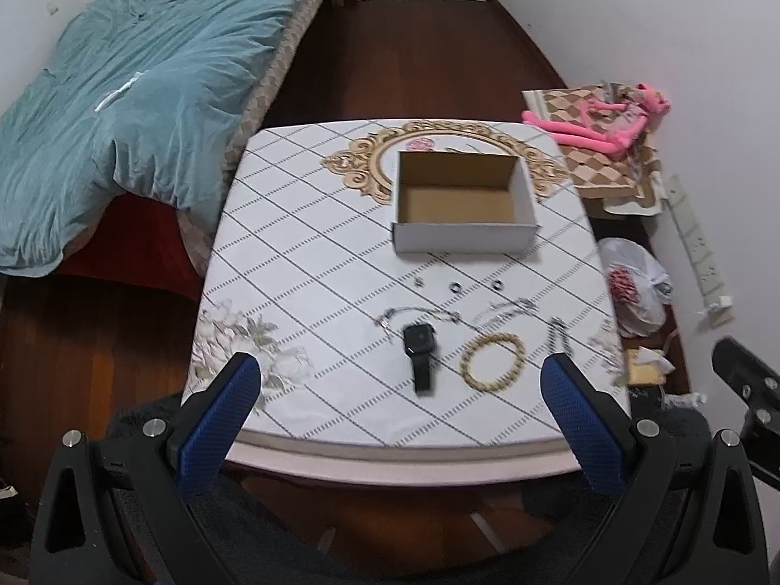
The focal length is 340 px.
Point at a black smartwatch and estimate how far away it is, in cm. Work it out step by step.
Location: (418, 338)
Edges: (417, 323), (423, 392)
Apparent span = √((423 - 417)² + (392 - 323)²) = 69 px
Actual span ≈ 7.5 cm
Distance from the camera = focal length · actual span / apparent span = 340 · 7.5 / 69 = 37.0 cm
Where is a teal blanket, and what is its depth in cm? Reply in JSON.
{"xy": [199, 26], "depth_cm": 61.4}
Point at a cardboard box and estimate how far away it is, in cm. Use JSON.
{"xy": [452, 202], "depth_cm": 48.6}
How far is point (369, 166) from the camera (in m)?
0.523
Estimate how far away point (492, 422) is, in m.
0.344
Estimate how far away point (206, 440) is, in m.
0.069
